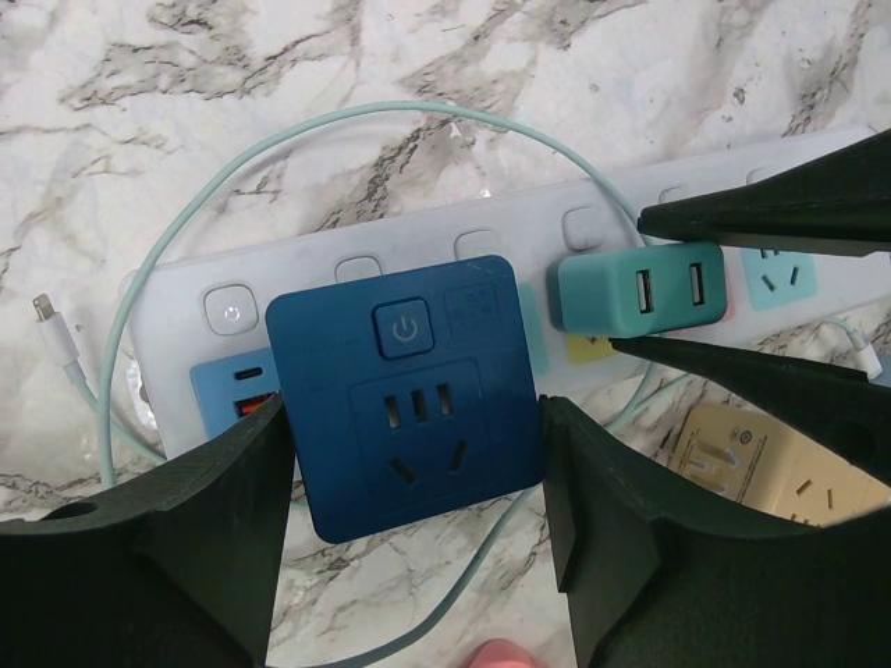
object width the blue adapter plug at (629, 292) - 0.025 meters.
the blue adapter plug at (629, 292) size along longest axis - 0.059 meters.
measured distance the blue adapter plug at (629, 292) to the socket at (781, 277) - 0.110 meters.
closest between the socket at (781, 277) and the blue adapter plug at (629, 292) - The blue adapter plug.
